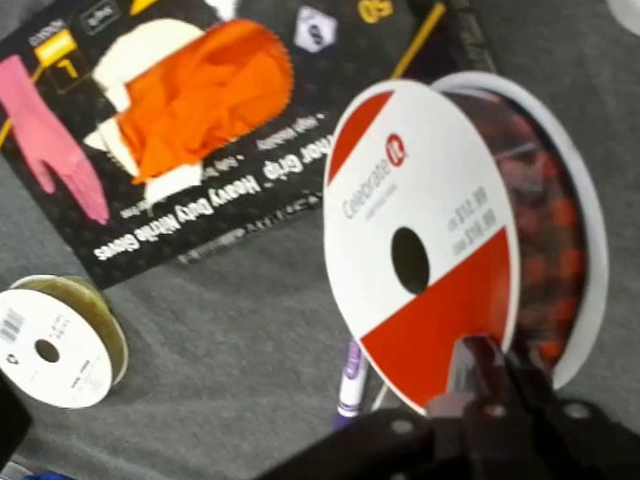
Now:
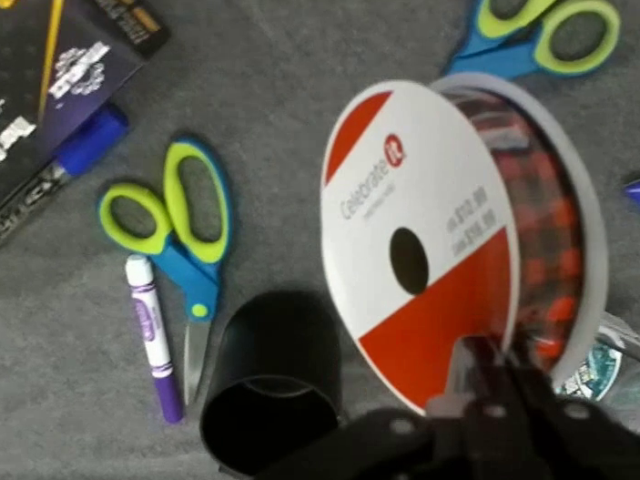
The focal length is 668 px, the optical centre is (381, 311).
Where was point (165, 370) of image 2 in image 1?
[351, 410]
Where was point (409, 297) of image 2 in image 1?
moved
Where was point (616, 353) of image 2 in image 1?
out of view
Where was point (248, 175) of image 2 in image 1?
hidden
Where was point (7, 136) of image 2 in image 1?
[311, 150]
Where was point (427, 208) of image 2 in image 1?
moved
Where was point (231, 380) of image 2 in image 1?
hidden
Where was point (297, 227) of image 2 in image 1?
hidden
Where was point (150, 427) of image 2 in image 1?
hidden
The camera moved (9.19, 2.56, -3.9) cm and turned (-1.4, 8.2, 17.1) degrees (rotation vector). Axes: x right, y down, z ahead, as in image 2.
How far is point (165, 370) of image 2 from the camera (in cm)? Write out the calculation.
Match in image 1: (351, 410)
Lens distortion: small
Corrected for the turn = (351, 410) rotated by (1.4, -8.2, -17.1) degrees = (284, 414)
Parallax in x = 284 - 165 = 119 px
Pixels from centre = 284 - 381 = -97 px
Depth = (focal length · move right - pixels from centre · move ahead) / parallax = (668 · 9.19 - (-97) · (-3.9)) / 119 = (6138.92 - 378.3) / 119 = 5760.62 / 119 = 48.4 cm
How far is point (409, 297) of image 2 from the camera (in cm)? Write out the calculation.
Match in image 1: it moved, so can't triangulate
Depth by eye ≈ 19.6 cm
